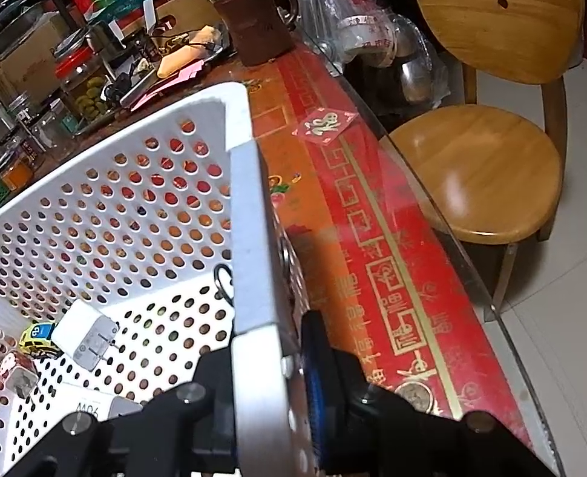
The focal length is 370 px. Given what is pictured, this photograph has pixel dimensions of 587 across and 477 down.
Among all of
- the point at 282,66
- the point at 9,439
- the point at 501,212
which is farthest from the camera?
the point at 501,212

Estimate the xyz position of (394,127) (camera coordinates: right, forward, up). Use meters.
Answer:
(0.291, 1.005, 0.315)

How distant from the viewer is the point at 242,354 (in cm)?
8.6

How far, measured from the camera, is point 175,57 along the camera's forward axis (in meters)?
0.611

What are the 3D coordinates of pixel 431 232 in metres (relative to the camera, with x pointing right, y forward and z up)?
(0.091, 0.235, 0.003)

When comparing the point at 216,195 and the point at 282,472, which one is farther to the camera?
the point at 216,195

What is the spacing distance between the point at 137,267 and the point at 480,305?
230 mm

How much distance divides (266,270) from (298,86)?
394 millimetres

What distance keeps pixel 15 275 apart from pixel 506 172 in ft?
2.705

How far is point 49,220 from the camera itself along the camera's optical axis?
218mm

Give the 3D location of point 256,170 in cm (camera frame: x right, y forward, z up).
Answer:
(-1.3, 13.1, 2.4)

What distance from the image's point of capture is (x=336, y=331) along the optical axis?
0.214m

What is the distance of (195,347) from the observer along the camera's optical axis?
0.761 ft

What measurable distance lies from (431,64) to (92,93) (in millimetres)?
842

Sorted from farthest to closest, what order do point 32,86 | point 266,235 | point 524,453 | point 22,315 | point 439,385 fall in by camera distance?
point 32,86
point 22,315
point 439,385
point 266,235
point 524,453

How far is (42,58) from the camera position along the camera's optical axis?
0.911m

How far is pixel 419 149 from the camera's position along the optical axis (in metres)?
0.813

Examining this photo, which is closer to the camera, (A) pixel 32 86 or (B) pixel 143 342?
(B) pixel 143 342

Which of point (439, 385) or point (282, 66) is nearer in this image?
point (439, 385)

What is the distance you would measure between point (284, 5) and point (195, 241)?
0.534 meters

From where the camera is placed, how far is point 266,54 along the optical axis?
555mm

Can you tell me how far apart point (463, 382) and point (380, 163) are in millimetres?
186

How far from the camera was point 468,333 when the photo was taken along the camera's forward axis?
18.4 cm
